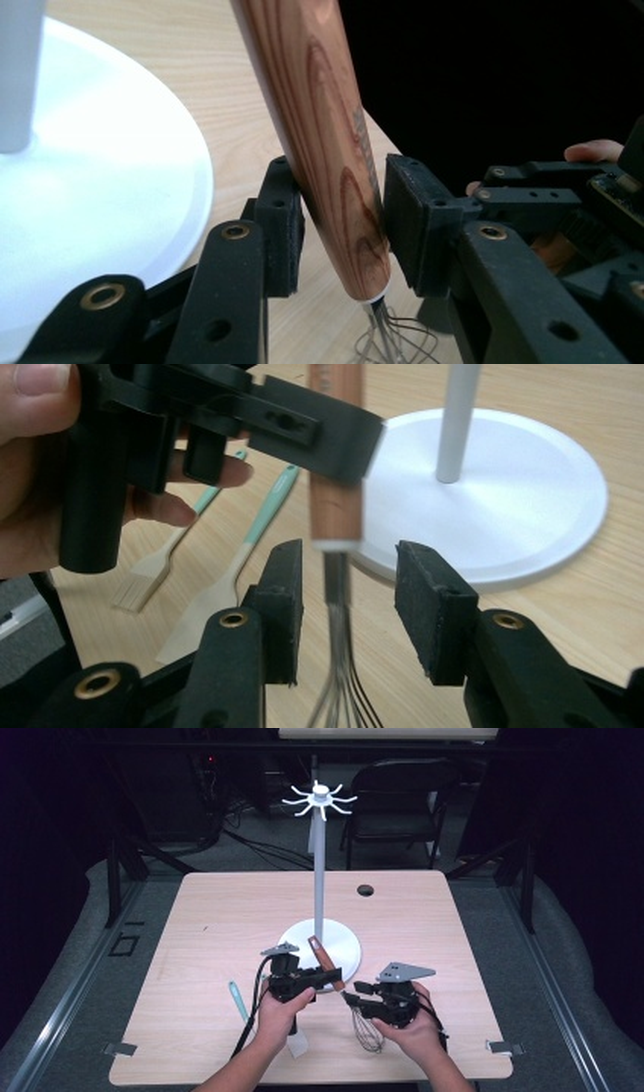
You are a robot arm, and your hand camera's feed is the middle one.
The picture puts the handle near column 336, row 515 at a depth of 12 cm.
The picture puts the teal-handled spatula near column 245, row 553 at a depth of 27 cm.
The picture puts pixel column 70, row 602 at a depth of 27 cm.
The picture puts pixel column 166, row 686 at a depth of 6 cm.
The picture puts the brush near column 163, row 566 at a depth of 27 cm.
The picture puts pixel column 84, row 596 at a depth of 27 cm.
